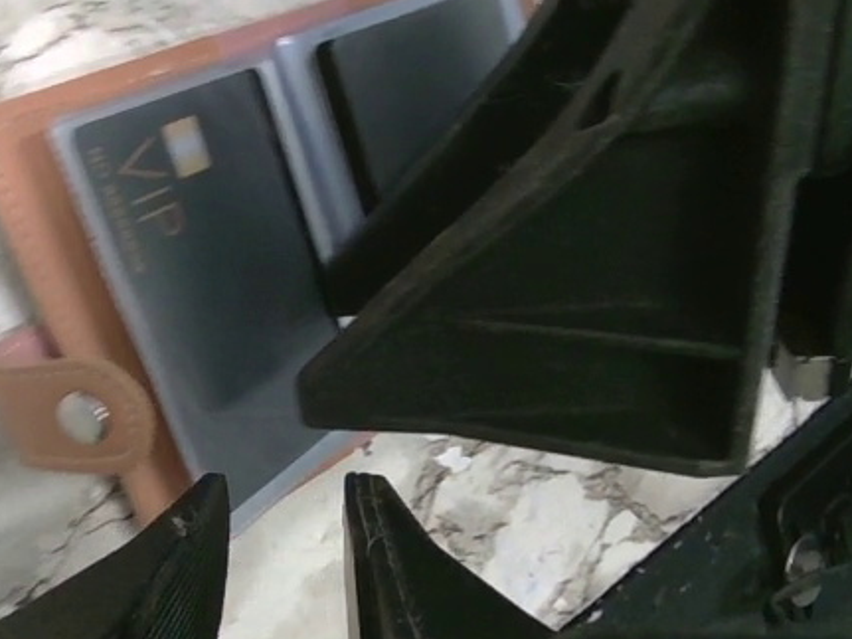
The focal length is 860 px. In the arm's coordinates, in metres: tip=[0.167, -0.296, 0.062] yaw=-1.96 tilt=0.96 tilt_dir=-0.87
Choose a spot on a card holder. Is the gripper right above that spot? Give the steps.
Card holder: pixel (89, 422)
Spot straight below the gripper: (185, 460)
Offset right in the image: about -0.023 m
Offset up in the image: about 0.010 m
Image right, in the arm's axes = (cos(yaw), sin(yaw)) = (cos(-1.96), sin(-1.96)) = (-0.379, -0.925)
Image up, in the arm's axes = (-sin(yaw), cos(yaw)) = (0.925, -0.379)
Move = offset right * image right + offset up * image up = -0.023 * (-0.379, -0.925) + 0.010 * (0.925, -0.379) = (0.018, 0.017) m
Goal = tip + move = (0.167, -0.296) + (0.018, 0.017) = (0.185, -0.279) m
Distance to move = sqrt(0.018^2 + 0.017^2) = 0.025 m
Lined up (within 0.02 m)? 0.025 >= 0.02, so no
